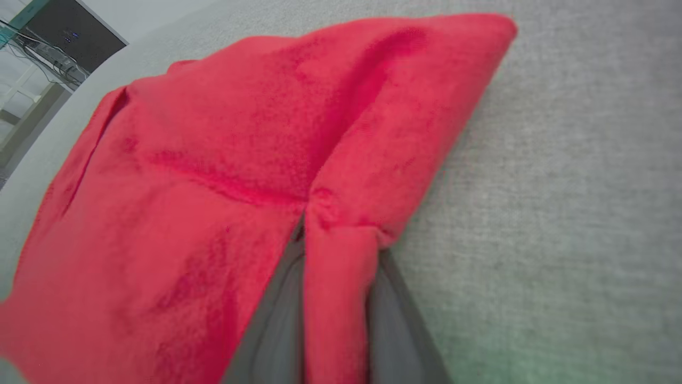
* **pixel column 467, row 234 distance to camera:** 8.3 cm
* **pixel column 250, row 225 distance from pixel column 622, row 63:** 14.9 cm
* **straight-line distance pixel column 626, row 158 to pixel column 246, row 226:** 12.8 cm
